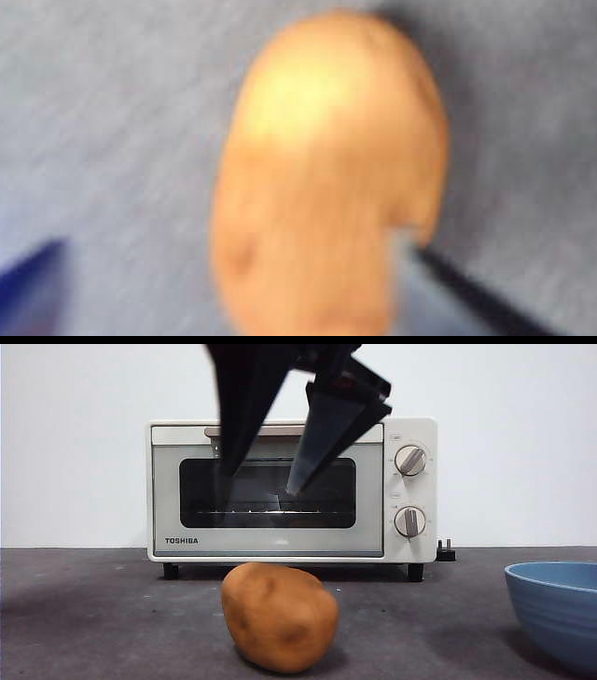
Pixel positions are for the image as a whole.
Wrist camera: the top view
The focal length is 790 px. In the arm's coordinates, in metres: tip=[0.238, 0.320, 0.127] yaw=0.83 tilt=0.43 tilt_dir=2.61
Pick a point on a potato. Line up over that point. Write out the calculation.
Potato: pixel (331, 185)
Where the gripper would land: (264, 219)
Gap right in the picture ≈ 0.017 m
Gap up in the picture ≈ 0.008 m
Picture right, in the arm's axes = (cos(yaw), sin(yaw)) = (cos(0.83), sin(0.83)) = (0.675, 0.738)
Picture up, in the arm's axes = (-sin(yaw), cos(yaw)) = (-0.738, 0.675)
Move = gap right × picture right + gap up × picture up = 0.017 × (0.675, 0.738) + 0.008 × (-0.738, 0.675) = (0.006, 0.018) m
Goal = tip + move = (0.238, 0.320) + (0.006, 0.018) = (0.244, 0.338) m
Length of the move = √(0.006² + 0.018²) = 0.019 m
Lined up to begin with (within 0.02 m)? 0.019 < 0.02, so yes
